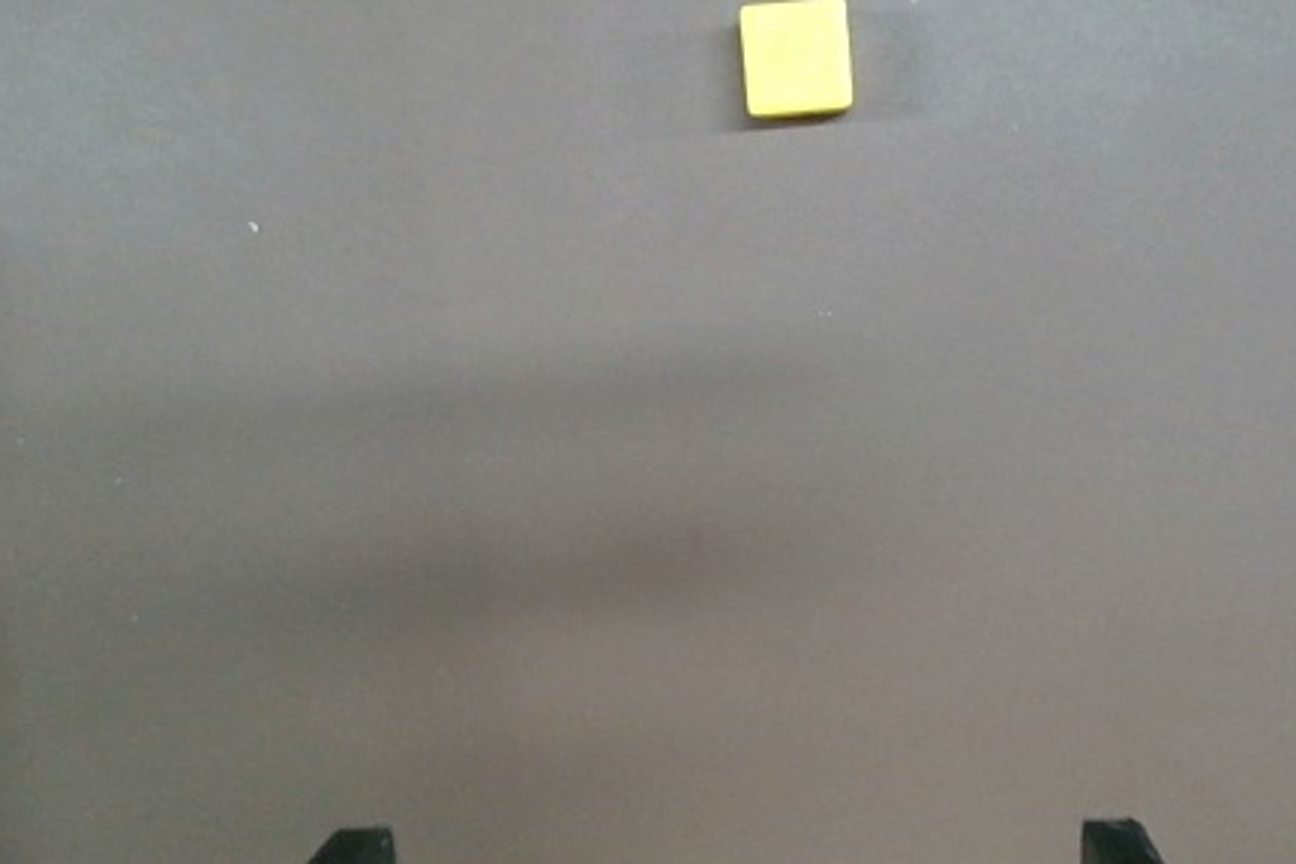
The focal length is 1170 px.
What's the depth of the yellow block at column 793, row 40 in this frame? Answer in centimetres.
54.2 cm
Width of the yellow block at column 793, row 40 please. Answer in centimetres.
4.8 cm
